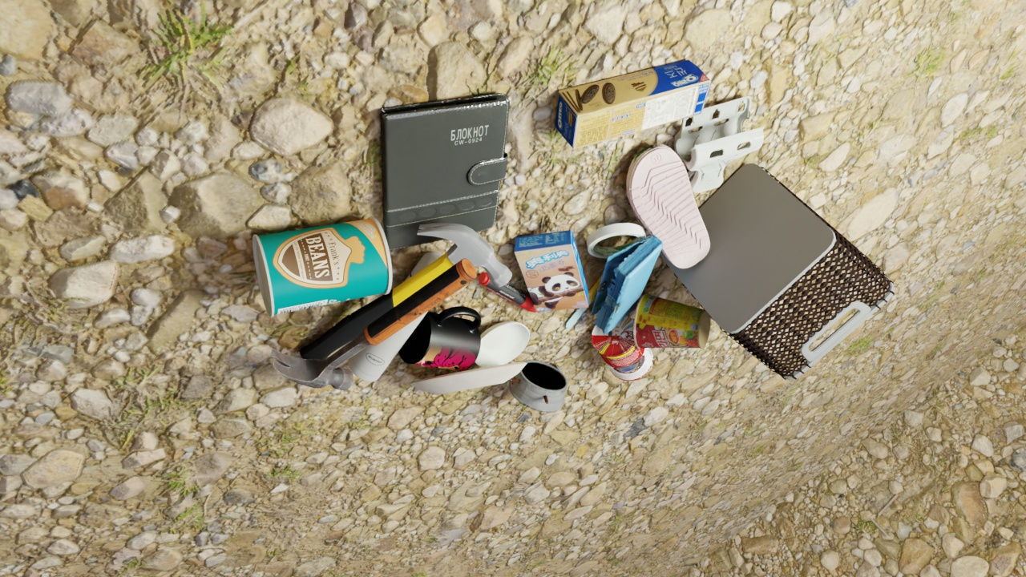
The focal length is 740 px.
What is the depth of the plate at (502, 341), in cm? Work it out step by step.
Edges: (480, 339), (529, 339)
Real size across the view: about 8.3 cm
Size in the image = 529 - 480 = 49 px
Depth = focal length * real size / size in the image = 740 * 8.3 / 49 = 125.3 cm
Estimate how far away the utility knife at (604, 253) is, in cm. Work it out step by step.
Edges: (631, 236), (566, 329)
Real size across the view: about 19.3 cm
Size in the image = sqrt((631 - 566)^2 + (329 - 236)^2) = 113 px
Depth = focal length * real size / size in the image = 740 * 19.3 / 113 = 126.4 cm
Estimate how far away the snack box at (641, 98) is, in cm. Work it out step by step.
Edges: (554, 123), (710, 81)
Real size across the view: about 21.4 cm
Size in the image = sqrt((710 - 554)^2 + (123 - 81)^2) = 162 px
Depth = focal length * real size / size in the image = 740 * 21.4 / 162 = 97.8 cm
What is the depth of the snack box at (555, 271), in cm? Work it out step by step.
Edges: (541, 233), (561, 310)
Real size across the view: about 12.1 cm
Size in the image = sqrt((561 - 541)^2 + (310 - 233)^2) = 80 px
Depth = focal length * real size / size in the image = 740 * 12.1 / 80 = 111.9 cm
